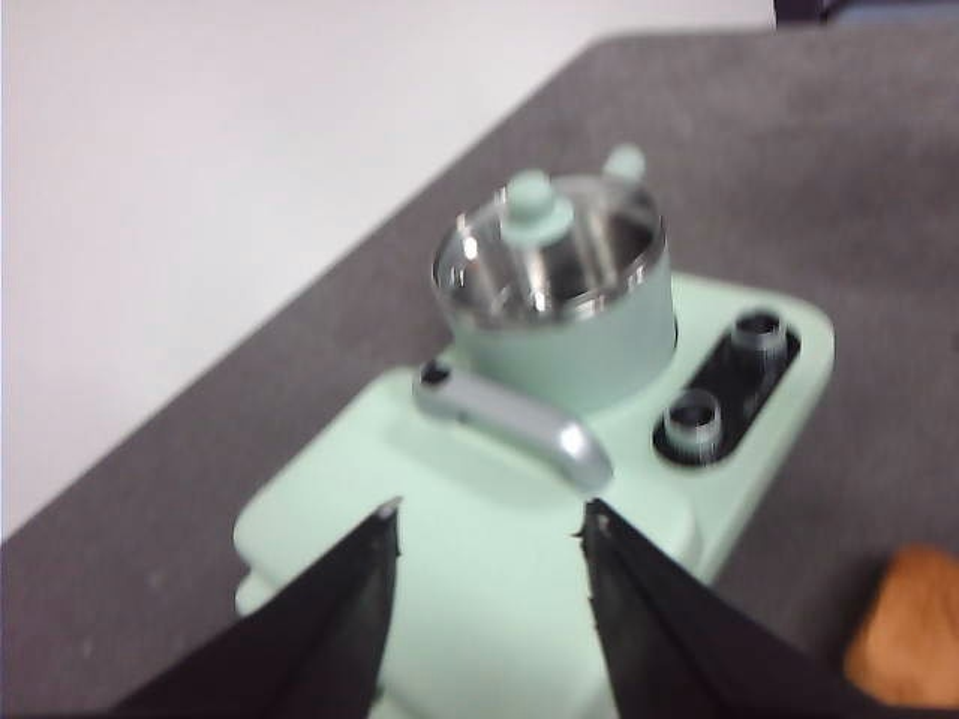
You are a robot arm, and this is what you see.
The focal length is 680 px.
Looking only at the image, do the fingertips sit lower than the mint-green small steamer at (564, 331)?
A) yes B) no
A) yes
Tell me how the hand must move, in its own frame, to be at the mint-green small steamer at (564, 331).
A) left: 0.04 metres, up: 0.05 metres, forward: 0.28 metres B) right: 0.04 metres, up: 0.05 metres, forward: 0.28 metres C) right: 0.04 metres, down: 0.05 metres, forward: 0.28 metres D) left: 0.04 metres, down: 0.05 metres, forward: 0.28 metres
C) right: 0.04 metres, down: 0.05 metres, forward: 0.28 metres
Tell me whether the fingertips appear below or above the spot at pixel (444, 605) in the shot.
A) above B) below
A) above
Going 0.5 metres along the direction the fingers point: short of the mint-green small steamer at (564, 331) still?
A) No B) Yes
A) No
